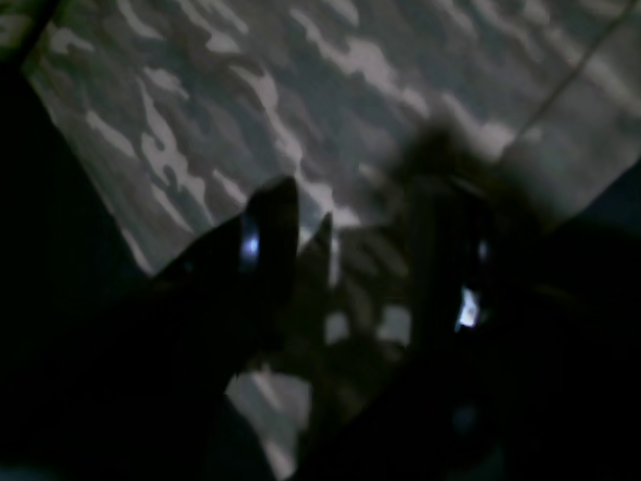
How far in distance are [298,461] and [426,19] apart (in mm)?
246

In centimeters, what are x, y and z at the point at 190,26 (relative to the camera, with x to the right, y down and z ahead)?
(-8.0, -13.4, 26.2)

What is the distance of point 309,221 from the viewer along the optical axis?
0.747 feet

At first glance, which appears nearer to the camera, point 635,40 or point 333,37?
point 635,40

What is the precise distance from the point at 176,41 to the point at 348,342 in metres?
0.214

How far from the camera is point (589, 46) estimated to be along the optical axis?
17.6 centimetres

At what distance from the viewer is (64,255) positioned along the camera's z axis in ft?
0.987

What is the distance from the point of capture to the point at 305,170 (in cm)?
23.0

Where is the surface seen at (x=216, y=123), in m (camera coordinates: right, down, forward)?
(-0.062, -0.071, 0.253)

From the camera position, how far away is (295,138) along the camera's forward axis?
0.766 ft

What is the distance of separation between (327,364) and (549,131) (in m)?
0.160

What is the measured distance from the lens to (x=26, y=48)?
32.1cm

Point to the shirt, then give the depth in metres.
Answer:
(326, 75), 0.228 metres

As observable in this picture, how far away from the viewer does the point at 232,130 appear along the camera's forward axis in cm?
24.9

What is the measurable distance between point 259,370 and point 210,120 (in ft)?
0.495

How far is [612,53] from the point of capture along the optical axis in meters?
0.166

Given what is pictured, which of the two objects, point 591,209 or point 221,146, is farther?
point 221,146
